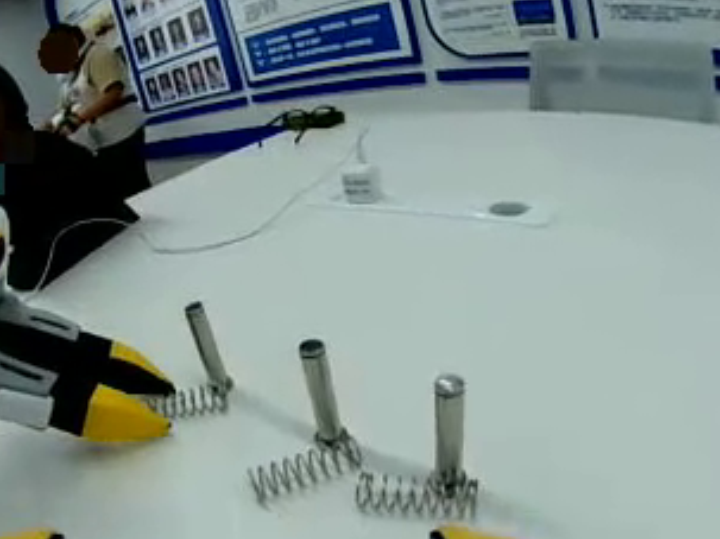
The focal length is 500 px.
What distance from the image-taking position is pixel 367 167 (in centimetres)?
55.5

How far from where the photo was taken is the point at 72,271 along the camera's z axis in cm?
54.6

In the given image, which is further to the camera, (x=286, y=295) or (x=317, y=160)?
(x=317, y=160)

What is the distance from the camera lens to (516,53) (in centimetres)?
198.5

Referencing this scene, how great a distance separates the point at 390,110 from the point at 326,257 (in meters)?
2.217

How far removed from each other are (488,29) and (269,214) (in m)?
1.861

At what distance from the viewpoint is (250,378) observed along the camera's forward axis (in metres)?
0.298

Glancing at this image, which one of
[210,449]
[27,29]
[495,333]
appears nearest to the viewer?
[210,449]

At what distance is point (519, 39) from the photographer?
194.3 centimetres

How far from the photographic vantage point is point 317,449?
0.234 meters

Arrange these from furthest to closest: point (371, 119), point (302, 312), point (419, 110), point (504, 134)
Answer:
point (419, 110), point (371, 119), point (504, 134), point (302, 312)

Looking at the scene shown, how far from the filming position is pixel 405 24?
86.94 inches

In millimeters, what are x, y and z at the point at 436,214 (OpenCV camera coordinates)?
(79, -55, 505)

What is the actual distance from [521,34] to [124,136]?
1.922 metres

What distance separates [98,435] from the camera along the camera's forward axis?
9.03 inches

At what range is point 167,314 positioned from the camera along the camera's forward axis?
0.398 m

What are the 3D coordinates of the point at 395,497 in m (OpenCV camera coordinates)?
(0.019, 0.098, 0.201)

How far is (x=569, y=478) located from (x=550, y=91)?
99.4 cm

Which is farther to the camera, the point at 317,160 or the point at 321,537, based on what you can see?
the point at 317,160

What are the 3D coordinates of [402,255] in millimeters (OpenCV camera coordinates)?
(37, -12, 428)

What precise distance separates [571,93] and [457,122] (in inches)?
11.14

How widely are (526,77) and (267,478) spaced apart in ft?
7.173

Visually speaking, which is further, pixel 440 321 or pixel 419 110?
pixel 419 110
